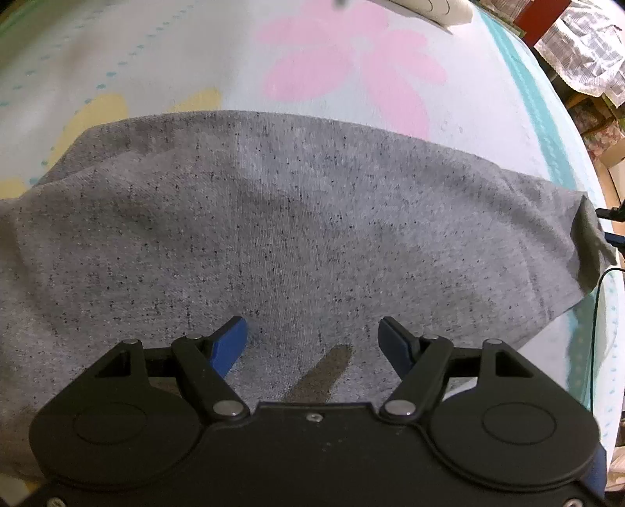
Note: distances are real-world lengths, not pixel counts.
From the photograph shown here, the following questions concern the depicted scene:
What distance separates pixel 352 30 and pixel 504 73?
35.4 centimetres

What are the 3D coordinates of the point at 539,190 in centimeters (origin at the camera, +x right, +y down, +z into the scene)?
(25.5, -7.9, 24.2)

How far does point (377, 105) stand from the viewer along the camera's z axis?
0.216 m

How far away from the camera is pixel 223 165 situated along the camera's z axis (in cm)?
16.8

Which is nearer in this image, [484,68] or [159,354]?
[159,354]

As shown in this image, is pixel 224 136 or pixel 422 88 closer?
pixel 224 136

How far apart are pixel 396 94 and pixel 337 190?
132 millimetres

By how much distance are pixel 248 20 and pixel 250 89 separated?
107mm

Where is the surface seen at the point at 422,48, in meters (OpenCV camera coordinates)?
(0.143, -0.275, 0.277)

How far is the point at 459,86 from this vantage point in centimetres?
27.1

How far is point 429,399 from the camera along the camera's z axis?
0.064 m

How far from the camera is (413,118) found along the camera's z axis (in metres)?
0.223

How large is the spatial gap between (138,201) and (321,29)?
24.6cm

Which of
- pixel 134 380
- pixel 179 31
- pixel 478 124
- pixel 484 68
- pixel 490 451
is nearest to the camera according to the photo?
pixel 490 451

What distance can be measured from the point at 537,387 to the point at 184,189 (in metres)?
0.191

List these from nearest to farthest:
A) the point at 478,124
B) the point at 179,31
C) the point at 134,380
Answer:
the point at 134,380 → the point at 179,31 → the point at 478,124

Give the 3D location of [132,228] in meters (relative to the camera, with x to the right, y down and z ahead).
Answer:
(-0.108, -0.020, 0.149)

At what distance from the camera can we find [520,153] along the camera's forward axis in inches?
10.37

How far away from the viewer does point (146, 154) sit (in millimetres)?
160

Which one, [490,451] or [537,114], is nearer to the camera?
[490,451]

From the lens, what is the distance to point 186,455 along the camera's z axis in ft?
0.143

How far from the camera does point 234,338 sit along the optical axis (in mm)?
116
